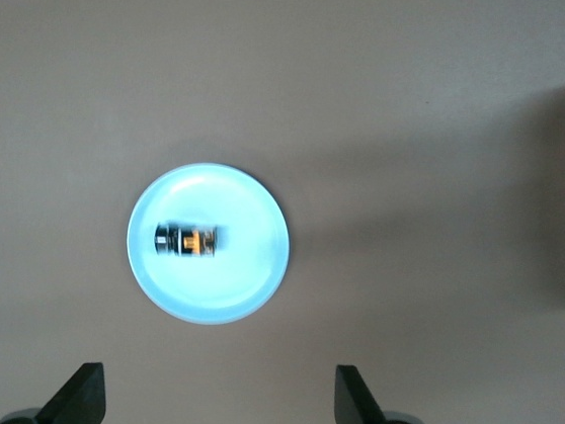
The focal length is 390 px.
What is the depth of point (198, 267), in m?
0.466
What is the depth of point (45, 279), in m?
0.480
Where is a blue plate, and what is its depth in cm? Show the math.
Pixel: (219, 288)
Edges: (128, 243), (288, 243)
Span in the image = 288 - 128 = 160 px
Real span ≈ 18.3 cm
Depth = focal length · real span / span in the image = 390 · 18.3 / 160 = 44.6 cm
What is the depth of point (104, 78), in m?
0.431
